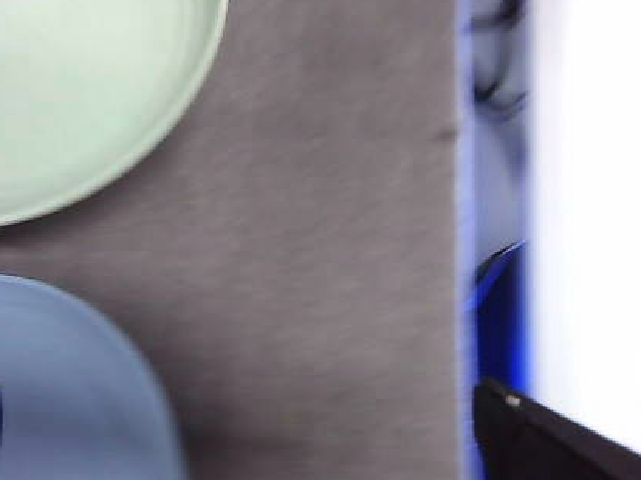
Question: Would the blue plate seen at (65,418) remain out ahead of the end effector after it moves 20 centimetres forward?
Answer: No

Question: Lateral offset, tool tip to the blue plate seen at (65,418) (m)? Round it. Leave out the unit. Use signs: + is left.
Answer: +0.08

